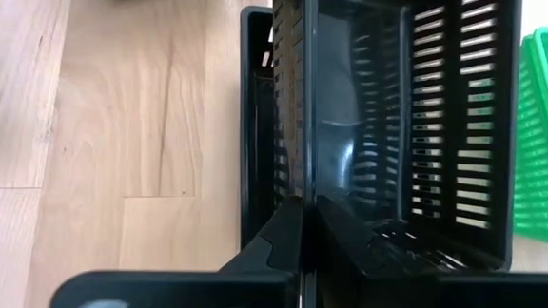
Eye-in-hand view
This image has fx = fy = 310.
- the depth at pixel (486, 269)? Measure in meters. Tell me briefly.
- Around 0.137 metres.
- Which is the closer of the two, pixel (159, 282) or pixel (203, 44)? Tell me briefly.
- It's pixel (159, 282).
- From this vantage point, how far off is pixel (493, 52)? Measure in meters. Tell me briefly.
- 0.144 metres from the camera.
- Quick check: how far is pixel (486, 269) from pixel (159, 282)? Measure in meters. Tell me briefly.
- 0.153 metres or so.
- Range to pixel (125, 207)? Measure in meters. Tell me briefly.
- 0.188 metres, roughly.
